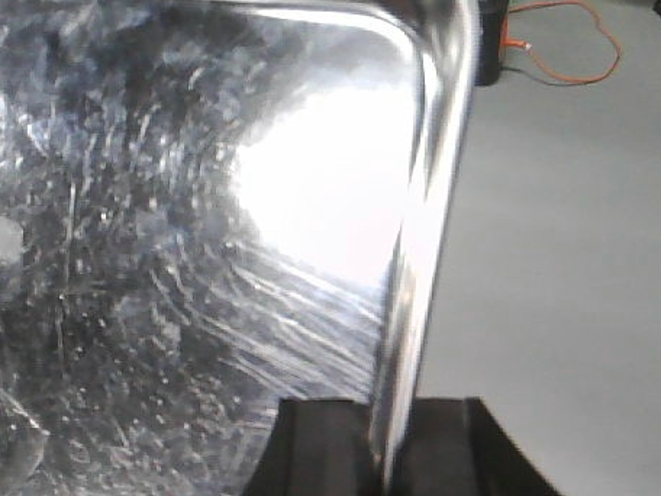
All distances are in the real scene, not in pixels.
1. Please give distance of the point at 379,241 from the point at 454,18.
5.8 centimetres
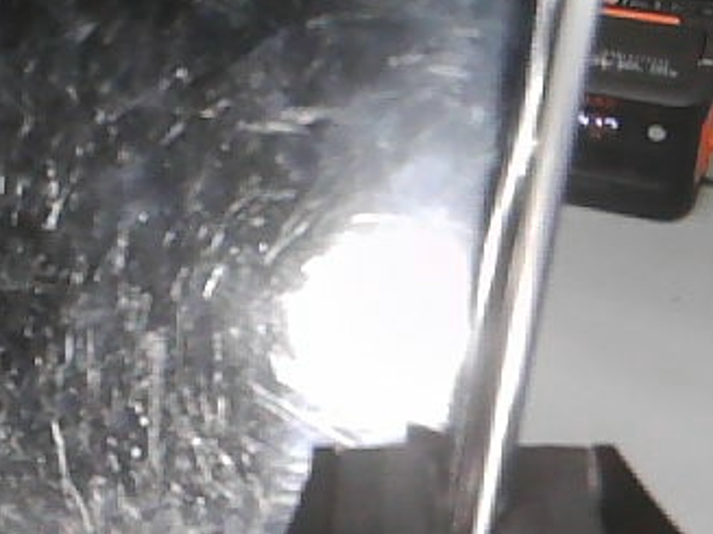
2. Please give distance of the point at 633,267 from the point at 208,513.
158.5 centimetres
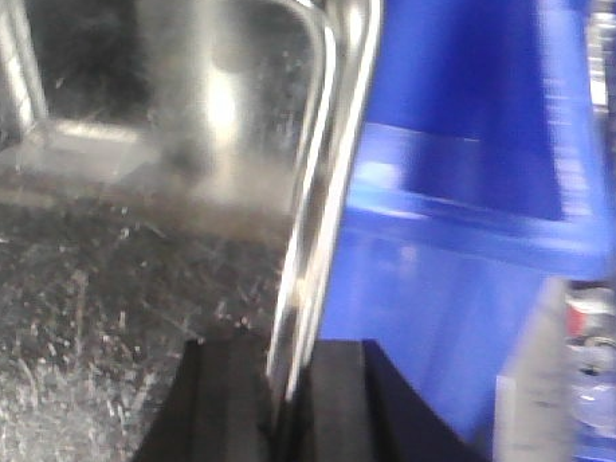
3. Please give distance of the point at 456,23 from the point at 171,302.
46.7 centimetres
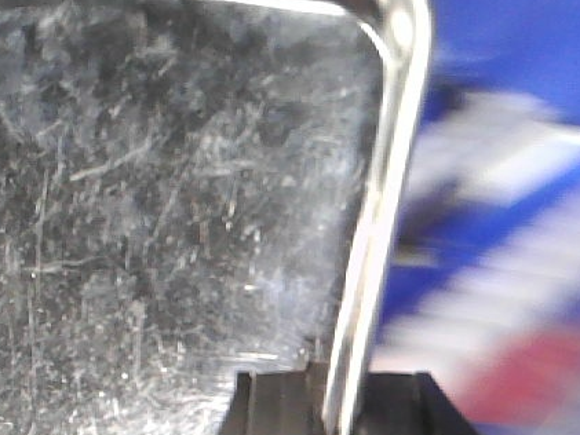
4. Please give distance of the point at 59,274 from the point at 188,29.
6.1 centimetres
